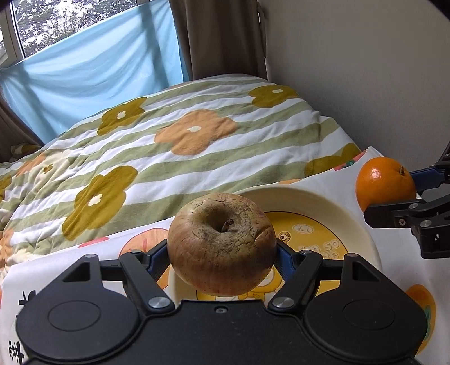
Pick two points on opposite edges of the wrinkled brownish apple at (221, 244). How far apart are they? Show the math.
Real span ≈ 6.4 cm
Edges: (167, 241), (276, 248)
Apparent span = √((276 − 167)² + (248 − 241)²) = 109 px
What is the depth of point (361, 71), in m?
0.548
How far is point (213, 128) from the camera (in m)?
0.706
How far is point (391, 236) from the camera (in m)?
0.194
